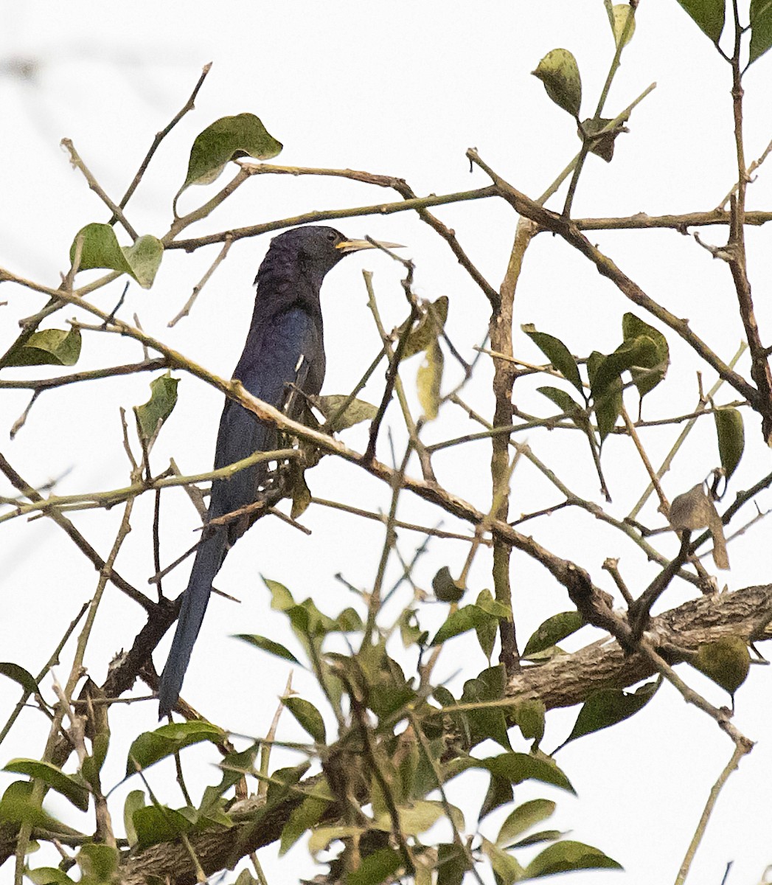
Work out how long the black bird @ (268, 382) is. Tell me briefly.
Answer:
In the real world, the longest dimension of the black bird @ (268, 382) is about 0.21 m.
